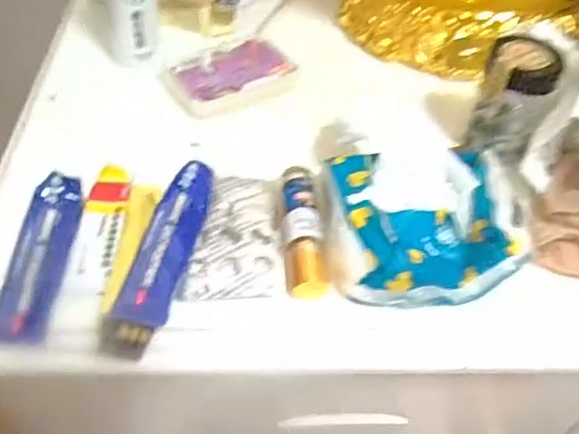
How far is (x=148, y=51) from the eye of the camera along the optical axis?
42.7 cm

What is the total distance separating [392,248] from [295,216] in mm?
61

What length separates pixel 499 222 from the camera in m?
0.301

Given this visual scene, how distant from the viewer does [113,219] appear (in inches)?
13.15

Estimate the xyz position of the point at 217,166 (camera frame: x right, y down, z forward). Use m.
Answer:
(-0.045, -0.032, 0.368)

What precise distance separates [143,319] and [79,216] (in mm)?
84

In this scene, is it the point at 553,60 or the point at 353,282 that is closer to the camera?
the point at 353,282

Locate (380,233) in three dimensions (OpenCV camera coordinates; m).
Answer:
(0.047, 0.009, 0.301)

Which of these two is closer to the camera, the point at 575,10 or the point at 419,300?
the point at 419,300

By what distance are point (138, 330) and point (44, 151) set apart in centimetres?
14.5

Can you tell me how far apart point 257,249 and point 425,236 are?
93mm

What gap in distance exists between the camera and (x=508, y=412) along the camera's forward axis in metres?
0.594

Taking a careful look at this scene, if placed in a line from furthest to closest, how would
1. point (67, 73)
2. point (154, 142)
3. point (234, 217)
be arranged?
point (67, 73)
point (154, 142)
point (234, 217)

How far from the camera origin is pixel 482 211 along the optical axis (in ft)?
1.026

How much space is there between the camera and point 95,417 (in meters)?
0.838

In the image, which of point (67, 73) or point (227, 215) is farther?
point (67, 73)

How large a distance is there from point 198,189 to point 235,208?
25 mm

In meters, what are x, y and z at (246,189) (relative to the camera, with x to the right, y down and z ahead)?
(-0.026, -0.017, 0.360)

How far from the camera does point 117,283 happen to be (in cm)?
29.7

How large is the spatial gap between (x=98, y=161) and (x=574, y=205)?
11.37 inches

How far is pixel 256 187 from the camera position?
0.363 m

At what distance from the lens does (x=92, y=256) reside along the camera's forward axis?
31.7cm

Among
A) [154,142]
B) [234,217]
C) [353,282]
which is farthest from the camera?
[154,142]
